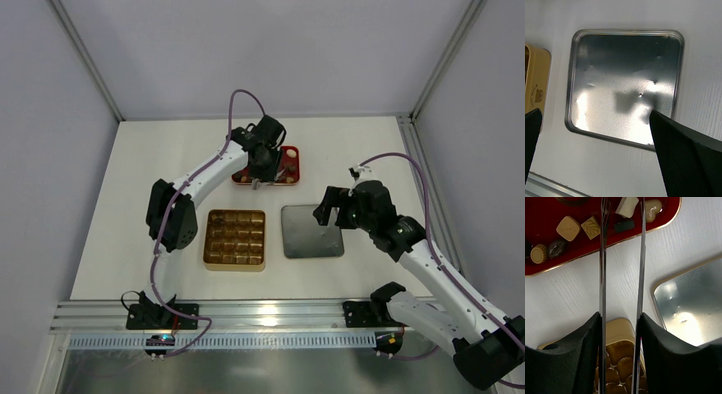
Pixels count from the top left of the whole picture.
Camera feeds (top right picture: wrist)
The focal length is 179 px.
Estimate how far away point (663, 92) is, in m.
0.275
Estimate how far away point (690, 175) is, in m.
0.084
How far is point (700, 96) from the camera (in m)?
0.256
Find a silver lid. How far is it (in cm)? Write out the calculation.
Position in the image: (624, 83)
Endpoints: (615, 142), (629, 30)
Size in pixels = sqrt((629 - 615)^2 + (142 - 30)^2) = 113 px
Physical size: about 19.0 cm
Depth = focal length * physical size / size in pixels = 179 * 19.0 / 113 = 30.1 cm
